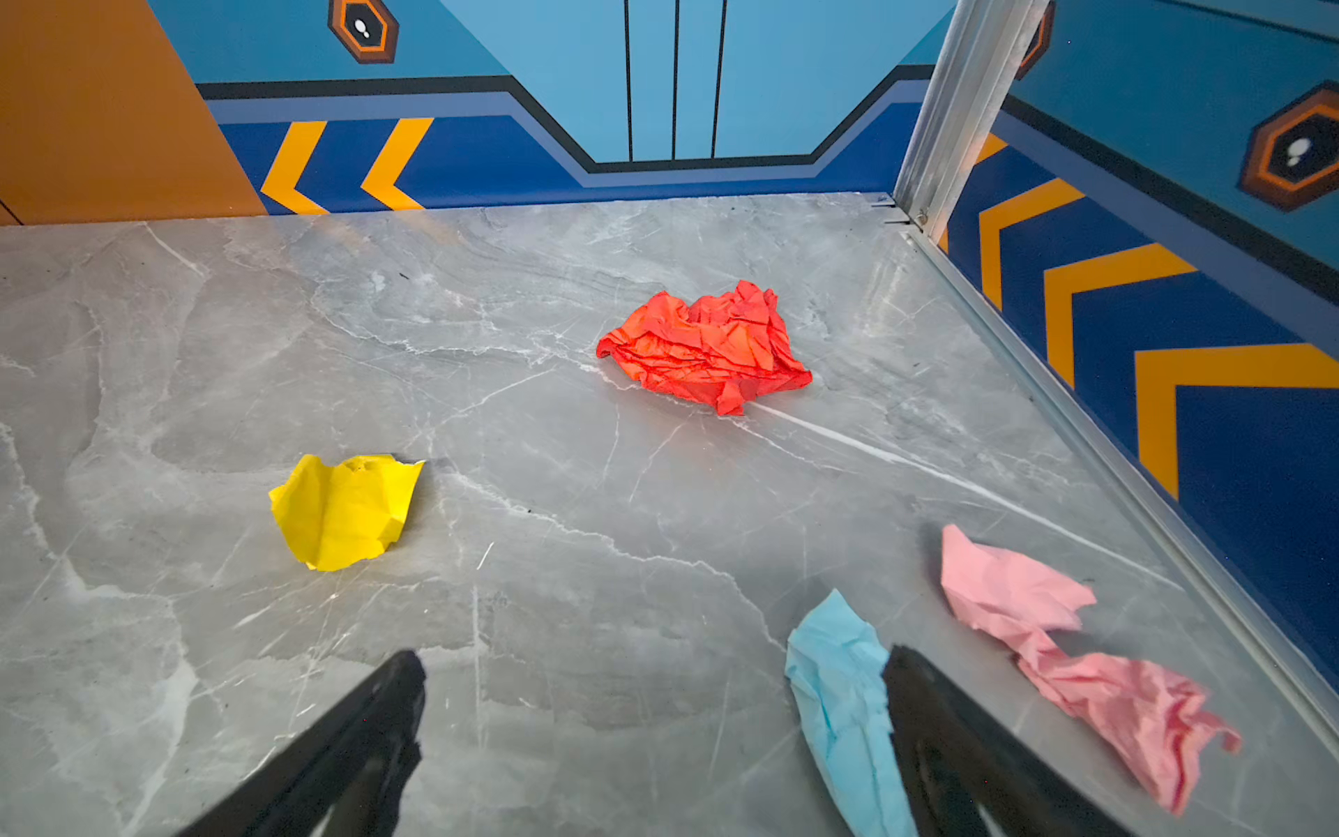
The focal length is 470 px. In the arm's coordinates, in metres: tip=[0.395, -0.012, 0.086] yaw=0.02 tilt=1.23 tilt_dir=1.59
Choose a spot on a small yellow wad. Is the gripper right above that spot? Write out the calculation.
Small yellow wad: at (341, 507)
Where the gripper would land: (649, 750)
Gap right in the picture ≈ -0.123 m
Gap up in the picture ≈ 0.074 m
Picture right, in the arm's axes = (cos(yaw), sin(yaw)) = (cos(0.02), sin(0.02)) = (1.000, 0.020)
Picture up, in the arm's axes = (-sin(yaw), cos(yaw)) = (-0.020, 1.000)
Move = gap right * picture right + gap up * picture up = -0.123 * (1.000, 0.020) + 0.074 * (-0.020, 1.000) = (-0.124, 0.072) m
Goal = tip + move = (0.395, -0.012) + (-0.124, 0.072) = (0.271, 0.060) m
Length of the move = sqrt((-0.124)^2 + 0.072^2) = 0.143 m
Lined up (within 0.02 m)? 0.143 >= 0.02, so no
